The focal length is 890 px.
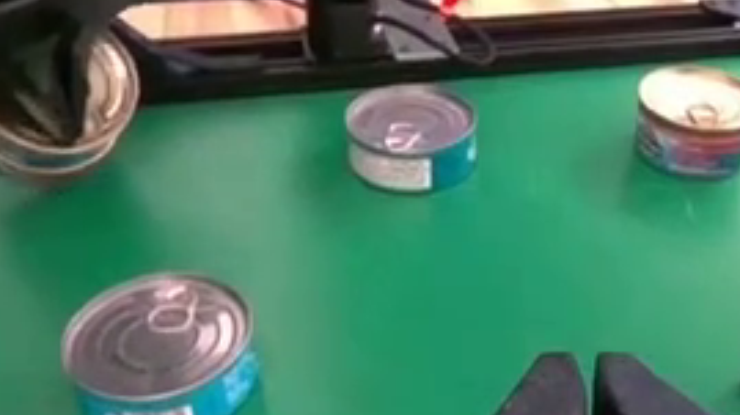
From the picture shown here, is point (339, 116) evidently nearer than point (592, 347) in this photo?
No

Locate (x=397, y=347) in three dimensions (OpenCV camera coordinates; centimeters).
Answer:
(1.6, 7.3, 46.7)

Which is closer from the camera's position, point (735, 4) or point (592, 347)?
point (592, 347)

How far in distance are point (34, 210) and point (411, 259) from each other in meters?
0.233

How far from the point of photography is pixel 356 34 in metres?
0.684

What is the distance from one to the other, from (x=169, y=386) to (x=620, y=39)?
1.582 feet

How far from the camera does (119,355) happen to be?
42.8 cm

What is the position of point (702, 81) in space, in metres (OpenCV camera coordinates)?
(0.231, -0.088, 0.601)

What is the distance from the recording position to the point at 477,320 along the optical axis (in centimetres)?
48.2

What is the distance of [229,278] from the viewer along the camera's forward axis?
0.519 m

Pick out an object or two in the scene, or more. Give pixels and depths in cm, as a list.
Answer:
- tin (56, 155): 54.8 cm

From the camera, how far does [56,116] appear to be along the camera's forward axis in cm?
52.5

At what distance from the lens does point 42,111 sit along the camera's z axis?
0.519m

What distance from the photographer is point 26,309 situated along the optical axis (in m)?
0.507

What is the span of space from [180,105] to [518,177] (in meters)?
0.257

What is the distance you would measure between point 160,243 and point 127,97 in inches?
3.83

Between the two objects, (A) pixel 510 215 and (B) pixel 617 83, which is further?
(B) pixel 617 83

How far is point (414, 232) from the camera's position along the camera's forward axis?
548mm
